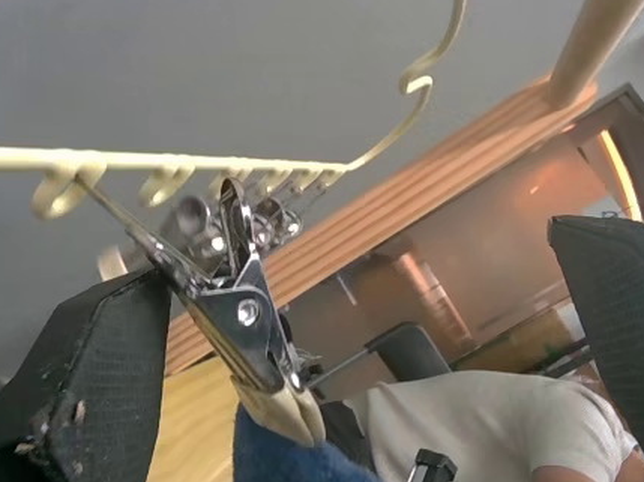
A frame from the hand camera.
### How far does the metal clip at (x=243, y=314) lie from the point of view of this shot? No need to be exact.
about 107 mm

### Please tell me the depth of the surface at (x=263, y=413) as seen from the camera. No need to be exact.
about 110 mm

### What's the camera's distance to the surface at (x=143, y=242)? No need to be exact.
about 101 mm

